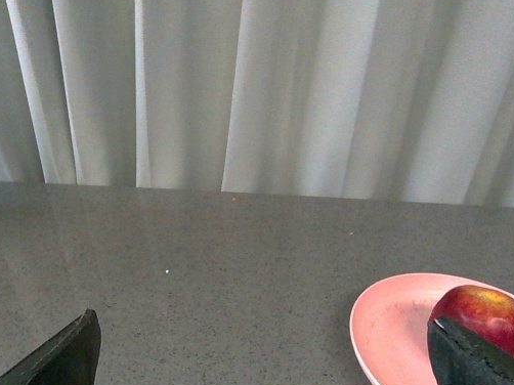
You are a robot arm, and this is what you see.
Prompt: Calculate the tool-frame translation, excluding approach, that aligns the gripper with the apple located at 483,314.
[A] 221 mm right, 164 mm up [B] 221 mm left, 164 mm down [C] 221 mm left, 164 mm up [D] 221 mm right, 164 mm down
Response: D

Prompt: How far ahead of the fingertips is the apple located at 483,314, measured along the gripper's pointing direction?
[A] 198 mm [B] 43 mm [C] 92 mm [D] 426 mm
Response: A

